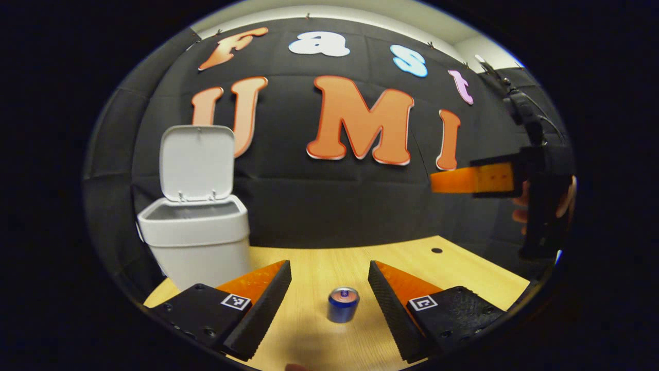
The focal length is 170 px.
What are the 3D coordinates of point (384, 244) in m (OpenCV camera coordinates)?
(0.251, 0.293, 0.689)

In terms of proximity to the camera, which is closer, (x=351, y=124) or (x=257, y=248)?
(x=351, y=124)

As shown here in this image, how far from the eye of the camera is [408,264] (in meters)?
0.522

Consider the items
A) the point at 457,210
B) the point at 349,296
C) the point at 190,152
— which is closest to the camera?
the point at 349,296

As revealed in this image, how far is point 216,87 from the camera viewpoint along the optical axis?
40.0 cm

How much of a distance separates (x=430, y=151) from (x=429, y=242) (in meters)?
0.494

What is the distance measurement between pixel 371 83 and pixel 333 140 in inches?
11.79

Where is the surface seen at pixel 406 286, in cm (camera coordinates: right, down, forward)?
(5.4, 7.8, 8.7)

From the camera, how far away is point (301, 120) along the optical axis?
18.69 inches

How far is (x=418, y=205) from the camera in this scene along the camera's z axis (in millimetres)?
653

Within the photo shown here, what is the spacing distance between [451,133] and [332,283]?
2.759 ft

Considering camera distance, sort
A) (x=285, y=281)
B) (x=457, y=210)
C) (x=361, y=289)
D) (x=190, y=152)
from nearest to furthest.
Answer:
(x=285, y=281) < (x=190, y=152) < (x=361, y=289) < (x=457, y=210)

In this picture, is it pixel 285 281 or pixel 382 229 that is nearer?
pixel 285 281

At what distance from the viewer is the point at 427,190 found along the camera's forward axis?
64.0 centimetres

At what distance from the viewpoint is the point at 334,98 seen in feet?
1.516

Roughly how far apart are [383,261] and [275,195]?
0.490 meters

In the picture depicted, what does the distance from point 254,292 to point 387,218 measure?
63.8 cm

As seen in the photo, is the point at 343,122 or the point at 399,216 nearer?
the point at 343,122

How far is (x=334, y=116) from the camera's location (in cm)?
47.9

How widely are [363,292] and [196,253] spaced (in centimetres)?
44.2

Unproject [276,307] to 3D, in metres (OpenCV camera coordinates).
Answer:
(-0.039, 0.099, 0.086)

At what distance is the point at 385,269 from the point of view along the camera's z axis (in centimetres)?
11.9

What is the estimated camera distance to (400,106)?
1.644ft
